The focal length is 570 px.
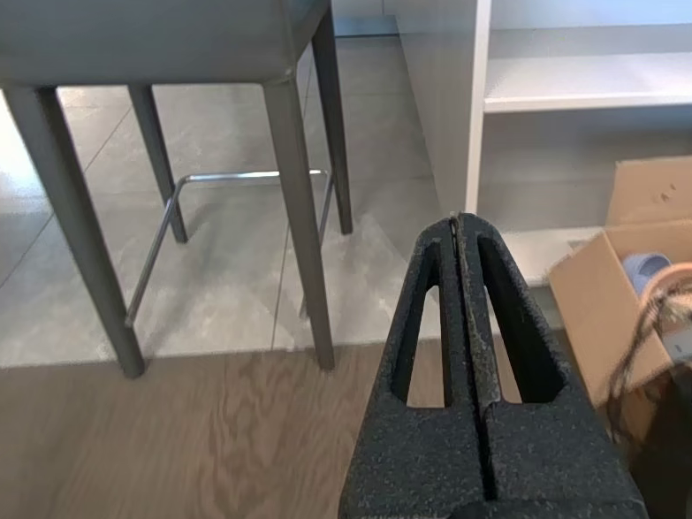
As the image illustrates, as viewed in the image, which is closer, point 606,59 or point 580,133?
point 606,59

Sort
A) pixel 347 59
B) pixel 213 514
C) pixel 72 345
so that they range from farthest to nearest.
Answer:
1. pixel 347 59
2. pixel 72 345
3. pixel 213 514

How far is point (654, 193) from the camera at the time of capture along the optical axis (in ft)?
3.01

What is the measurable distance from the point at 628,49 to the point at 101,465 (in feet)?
3.76

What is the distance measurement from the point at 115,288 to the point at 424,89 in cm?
92.3

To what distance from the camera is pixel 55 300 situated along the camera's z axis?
4.312 ft

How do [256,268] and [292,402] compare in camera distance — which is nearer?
[292,402]

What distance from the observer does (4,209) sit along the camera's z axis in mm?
1628

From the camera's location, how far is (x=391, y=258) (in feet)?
4.37

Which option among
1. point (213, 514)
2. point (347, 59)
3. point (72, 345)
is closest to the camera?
point (213, 514)

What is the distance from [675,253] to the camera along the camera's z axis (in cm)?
98.8

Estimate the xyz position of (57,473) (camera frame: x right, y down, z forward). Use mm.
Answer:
(-459, 344, 973)

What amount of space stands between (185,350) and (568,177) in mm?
930

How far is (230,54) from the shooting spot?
0.74 m

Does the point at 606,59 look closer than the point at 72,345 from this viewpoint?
Yes

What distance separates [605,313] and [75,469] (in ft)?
2.90

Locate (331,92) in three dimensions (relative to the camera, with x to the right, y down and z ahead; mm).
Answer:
(-26, -347, 1188)

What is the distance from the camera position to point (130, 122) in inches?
80.08

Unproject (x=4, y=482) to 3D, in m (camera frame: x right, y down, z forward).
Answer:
(-0.537, 0.354, 0.969)

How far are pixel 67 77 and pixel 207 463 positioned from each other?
1.995 feet

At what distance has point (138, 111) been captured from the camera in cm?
123.3

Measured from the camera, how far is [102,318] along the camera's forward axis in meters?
1.03

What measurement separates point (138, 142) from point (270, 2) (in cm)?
133.9
